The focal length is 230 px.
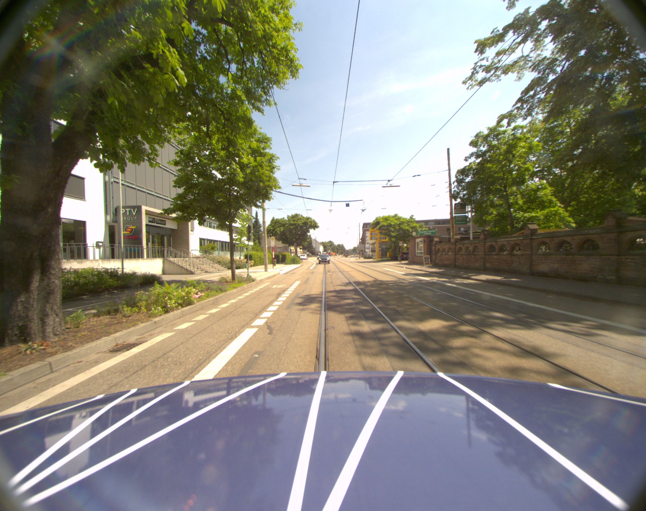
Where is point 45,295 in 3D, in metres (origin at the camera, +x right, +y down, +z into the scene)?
(-4.72, 0.63, 3.84)

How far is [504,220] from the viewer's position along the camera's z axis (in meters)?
16.7

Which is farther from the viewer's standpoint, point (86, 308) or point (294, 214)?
point (294, 214)

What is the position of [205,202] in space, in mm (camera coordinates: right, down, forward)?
(-5696, -2658, 10909)

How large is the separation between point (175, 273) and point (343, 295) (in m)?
15.4

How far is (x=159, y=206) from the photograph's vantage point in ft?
73.8

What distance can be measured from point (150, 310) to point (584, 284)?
53.4ft

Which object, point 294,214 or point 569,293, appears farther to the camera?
point 294,214

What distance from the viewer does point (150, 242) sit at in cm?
2014

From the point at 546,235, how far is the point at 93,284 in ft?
67.0

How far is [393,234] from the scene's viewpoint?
3939 centimetres

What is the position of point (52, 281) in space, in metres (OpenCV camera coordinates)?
(-4.72, 0.40, 3.94)

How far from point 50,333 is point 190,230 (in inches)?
898

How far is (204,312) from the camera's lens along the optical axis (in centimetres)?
749

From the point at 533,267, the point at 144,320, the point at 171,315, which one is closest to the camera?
the point at 144,320

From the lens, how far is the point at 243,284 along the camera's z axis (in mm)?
12263

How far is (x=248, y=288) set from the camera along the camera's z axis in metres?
12.0

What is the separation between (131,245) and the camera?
1779cm

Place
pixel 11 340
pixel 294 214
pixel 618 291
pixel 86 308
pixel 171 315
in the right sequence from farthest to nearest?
pixel 294 214 > pixel 618 291 > pixel 86 308 > pixel 171 315 > pixel 11 340

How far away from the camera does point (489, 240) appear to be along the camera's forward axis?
15.4 meters

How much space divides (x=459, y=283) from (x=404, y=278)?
3.04 m

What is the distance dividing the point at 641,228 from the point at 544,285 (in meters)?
3.35

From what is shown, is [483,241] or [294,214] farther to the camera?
[294,214]
